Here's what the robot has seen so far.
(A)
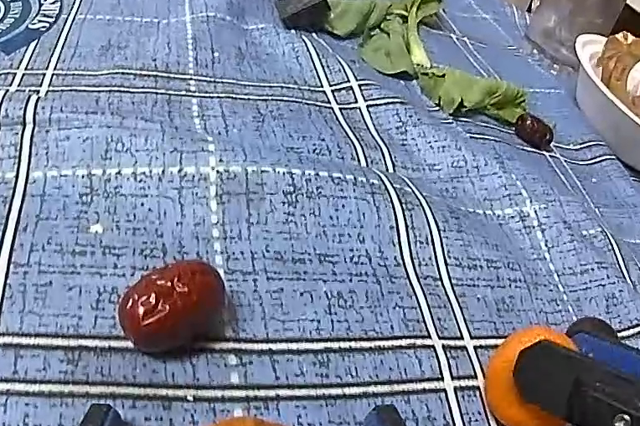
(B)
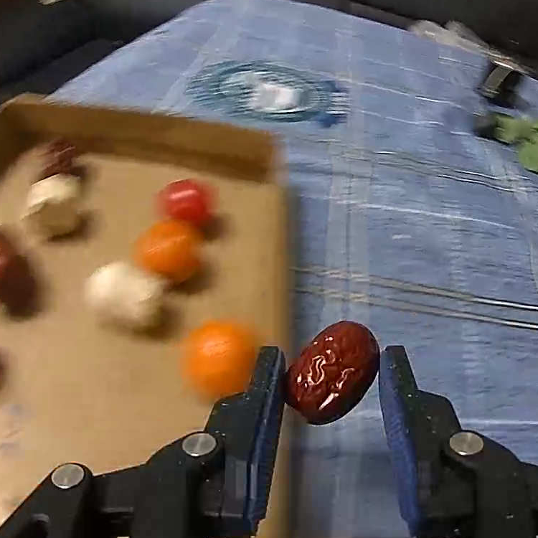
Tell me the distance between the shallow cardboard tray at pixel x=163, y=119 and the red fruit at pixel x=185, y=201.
7.1 centimetres.

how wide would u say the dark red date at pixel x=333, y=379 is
2.1 centimetres.

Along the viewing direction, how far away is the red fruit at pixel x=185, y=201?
23.6 centimetres.

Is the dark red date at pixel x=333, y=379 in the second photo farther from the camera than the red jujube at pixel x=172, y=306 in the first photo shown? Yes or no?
No.

